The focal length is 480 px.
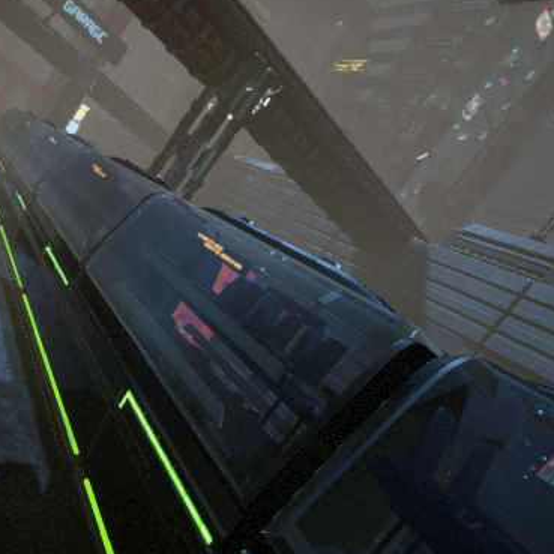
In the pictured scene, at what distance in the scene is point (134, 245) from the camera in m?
11.6

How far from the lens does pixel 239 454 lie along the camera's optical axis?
6299mm

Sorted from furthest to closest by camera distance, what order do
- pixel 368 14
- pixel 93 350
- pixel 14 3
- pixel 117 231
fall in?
pixel 368 14, pixel 14 3, pixel 117 231, pixel 93 350

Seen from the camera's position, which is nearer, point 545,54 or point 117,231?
point 117,231

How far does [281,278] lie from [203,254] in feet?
80.0

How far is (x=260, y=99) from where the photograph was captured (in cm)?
2168

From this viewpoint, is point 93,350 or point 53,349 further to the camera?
point 53,349

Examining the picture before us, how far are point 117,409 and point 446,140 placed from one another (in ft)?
155

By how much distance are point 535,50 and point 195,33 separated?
40.1 metres

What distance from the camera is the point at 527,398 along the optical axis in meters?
5.57

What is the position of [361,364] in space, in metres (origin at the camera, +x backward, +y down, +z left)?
(-26.37, 4.78, -4.28)

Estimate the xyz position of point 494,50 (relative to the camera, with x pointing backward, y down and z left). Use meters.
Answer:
(-51.26, -20.63, -19.51)

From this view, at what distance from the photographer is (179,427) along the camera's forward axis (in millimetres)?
6483

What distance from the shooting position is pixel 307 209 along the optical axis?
3571 cm

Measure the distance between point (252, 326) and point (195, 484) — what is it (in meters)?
2.59

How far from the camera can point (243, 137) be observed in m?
76.9

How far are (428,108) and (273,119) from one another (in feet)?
118

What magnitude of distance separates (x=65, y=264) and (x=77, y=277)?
1148mm

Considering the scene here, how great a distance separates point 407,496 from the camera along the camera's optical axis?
4514 millimetres

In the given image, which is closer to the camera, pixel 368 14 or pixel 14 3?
pixel 14 3

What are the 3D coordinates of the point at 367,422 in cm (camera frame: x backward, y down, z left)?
(-572, 173, -101)

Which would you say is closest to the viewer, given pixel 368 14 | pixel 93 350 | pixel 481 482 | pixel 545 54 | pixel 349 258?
pixel 481 482

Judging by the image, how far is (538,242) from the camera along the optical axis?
25540mm
